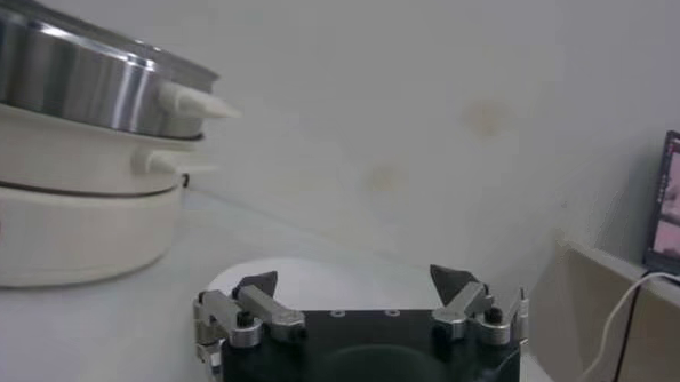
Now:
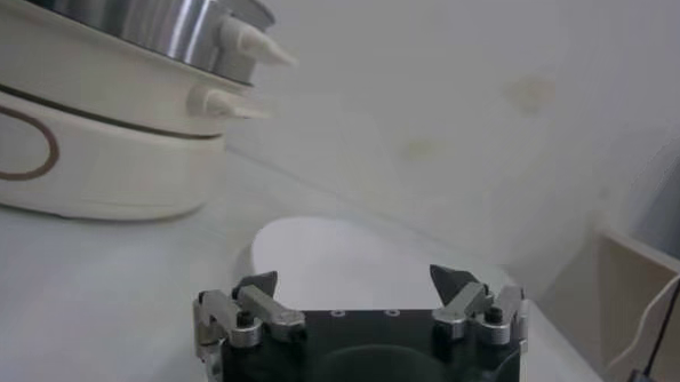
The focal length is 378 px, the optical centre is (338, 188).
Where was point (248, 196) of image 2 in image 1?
[213, 241]
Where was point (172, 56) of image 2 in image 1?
[114, 127]
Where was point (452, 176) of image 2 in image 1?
[417, 203]
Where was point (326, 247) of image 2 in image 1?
[287, 289]
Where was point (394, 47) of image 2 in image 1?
[351, 84]
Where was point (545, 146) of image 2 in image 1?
[503, 168]
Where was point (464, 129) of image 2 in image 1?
[424, 157]
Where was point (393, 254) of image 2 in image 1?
[357, 288]
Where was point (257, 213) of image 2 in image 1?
[220, 258]
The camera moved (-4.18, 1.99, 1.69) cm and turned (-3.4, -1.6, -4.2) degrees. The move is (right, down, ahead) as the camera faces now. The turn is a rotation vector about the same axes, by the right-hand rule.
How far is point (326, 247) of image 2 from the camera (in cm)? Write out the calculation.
Same point in image 1: (287, 289)
Lens distortion: small
With the camera's turn undone = (287, 289) rotated by (3.4, 1.6, 4.2) degrees = (292, 261)
Shift in x = 292 - 326 = -34 px
Pixels from centre = 292 - 338 = -46 px
Depth = (focal length * move right - pixels from centre * move ahead) / shift = (378 * (-4.18) - (-46) * 1.69) / (-34) = (-1580.04 - (-77.74)) / (-34) = -1502.3 / (-34) = 44.2 cm
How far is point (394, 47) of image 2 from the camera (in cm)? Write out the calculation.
Same point in image 1: (351, 84)
Lens distortion: small
With the camera's turn undone = (351, 84) rotated by (3.4, 1.6, 4.2) degrees = (370, 61)
Shift in x = 370 - 394 = -24 px
Pixels from centre = 370 - 338 = 32 px
Depth = (focal length * move right - pixels from centre * move ahead) / shift = (378 * (-4.18) - 32 * 1.69) / (-24) = (-1580.04 - 54.08) / (-24) = -1634.12 / (-24) = 68.1 cm
